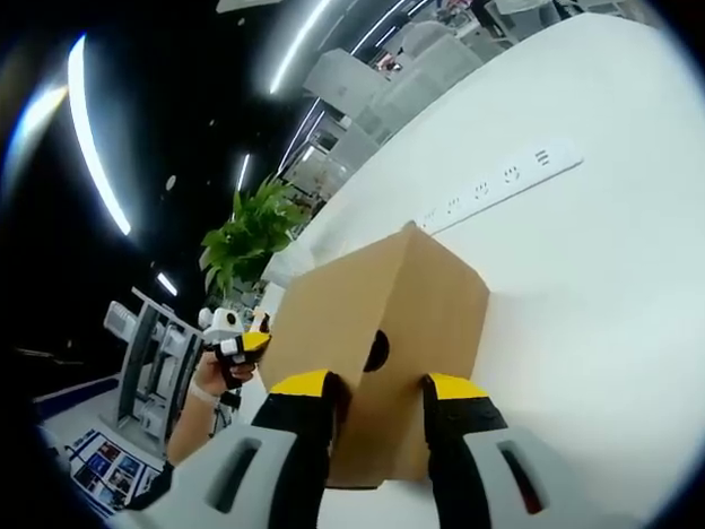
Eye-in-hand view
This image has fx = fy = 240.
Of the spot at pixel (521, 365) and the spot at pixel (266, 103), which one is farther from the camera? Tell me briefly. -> The spot at pixel (266, 103) is more distant.
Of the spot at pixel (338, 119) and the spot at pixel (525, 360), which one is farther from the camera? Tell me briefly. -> The spot at pixel (338, 119) is more distant.
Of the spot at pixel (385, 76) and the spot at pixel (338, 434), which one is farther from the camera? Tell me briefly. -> The spot at pixel (385, 76) is more distant.
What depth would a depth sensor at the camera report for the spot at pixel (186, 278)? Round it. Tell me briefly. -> Close to 4.1 m.
